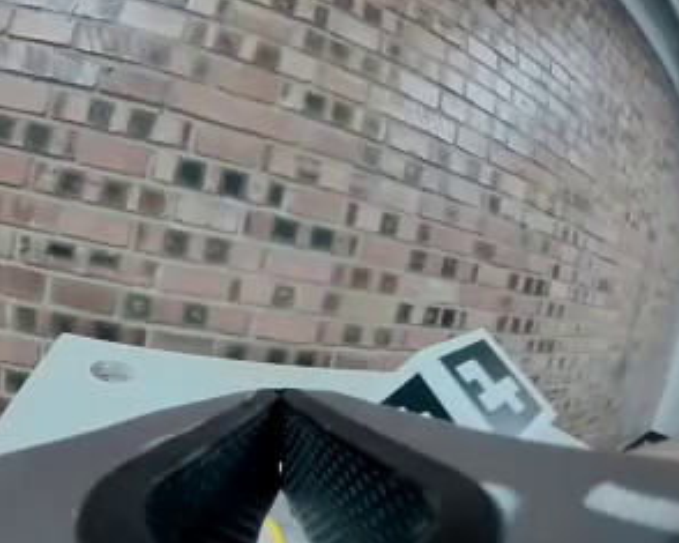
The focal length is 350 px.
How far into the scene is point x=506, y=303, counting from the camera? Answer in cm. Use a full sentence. Point x=506, y=303 has a depth from the camera of 95.9 cm.
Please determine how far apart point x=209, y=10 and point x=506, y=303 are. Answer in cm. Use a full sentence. The segment joining point x=209, y=10 and point x=506, y=303 has a length of 99.9 cm.
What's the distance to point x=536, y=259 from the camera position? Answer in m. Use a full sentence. Along the camera's viewing axis, point x=536, y=259 is 0.995 m out.
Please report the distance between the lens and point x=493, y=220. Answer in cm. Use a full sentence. From the viewpoint of this photo, point x=493, y=220 is 87.3 cm away.
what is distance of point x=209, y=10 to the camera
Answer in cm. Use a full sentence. From the lens, point x=209, y=10 is about 47.3 cm away.
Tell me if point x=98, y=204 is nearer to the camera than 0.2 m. no
